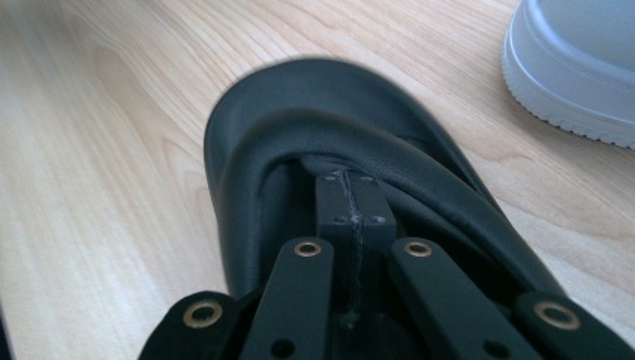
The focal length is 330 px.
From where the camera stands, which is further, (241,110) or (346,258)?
(241,110)

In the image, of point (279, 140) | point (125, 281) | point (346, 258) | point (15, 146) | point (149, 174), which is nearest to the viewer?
point (346, 258)

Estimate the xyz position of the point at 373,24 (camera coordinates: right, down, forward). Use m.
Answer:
(0.036, -0.097, 0.204)

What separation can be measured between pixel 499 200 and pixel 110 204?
0.212m

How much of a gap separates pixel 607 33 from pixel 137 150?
9.27 inches

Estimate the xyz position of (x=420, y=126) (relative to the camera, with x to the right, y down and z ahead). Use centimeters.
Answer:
(4.8, -2.4, 15.0)

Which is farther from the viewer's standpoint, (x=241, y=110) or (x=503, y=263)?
(x=241, y=110)

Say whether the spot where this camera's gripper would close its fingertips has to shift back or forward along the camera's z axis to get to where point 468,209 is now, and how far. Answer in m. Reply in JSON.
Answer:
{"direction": "back", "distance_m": 0.023}

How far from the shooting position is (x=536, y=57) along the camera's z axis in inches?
5.27

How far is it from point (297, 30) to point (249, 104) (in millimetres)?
74

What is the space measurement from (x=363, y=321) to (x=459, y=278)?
0.097 ft

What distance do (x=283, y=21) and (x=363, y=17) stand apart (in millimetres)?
54

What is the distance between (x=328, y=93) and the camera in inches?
6.67

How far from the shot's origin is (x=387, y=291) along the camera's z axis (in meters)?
0.076

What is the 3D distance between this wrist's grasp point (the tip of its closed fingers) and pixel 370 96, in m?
0.072

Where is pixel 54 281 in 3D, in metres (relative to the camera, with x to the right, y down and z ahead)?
(-0.148, 0.057, 0.183)

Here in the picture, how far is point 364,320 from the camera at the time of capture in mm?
81

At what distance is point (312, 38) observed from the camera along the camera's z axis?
0.211 metres

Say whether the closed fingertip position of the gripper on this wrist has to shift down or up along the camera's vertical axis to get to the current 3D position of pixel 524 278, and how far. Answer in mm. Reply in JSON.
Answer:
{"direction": "down", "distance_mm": 19}

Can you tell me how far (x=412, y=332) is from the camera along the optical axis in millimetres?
63

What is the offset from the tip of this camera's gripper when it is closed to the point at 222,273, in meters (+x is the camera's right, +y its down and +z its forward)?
(-0.056, 0.040, 0.049)

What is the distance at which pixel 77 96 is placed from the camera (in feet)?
0.791

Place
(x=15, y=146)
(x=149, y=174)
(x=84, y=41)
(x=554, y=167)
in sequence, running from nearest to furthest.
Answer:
(x=554, y=167)
(x=149, y=174)
(x=15, y=146)
(x=84, y=41)

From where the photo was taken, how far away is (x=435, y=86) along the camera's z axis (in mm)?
177

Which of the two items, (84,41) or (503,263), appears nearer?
(503,263)

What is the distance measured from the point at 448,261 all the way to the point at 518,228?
95 mm

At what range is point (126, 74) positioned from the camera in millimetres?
238
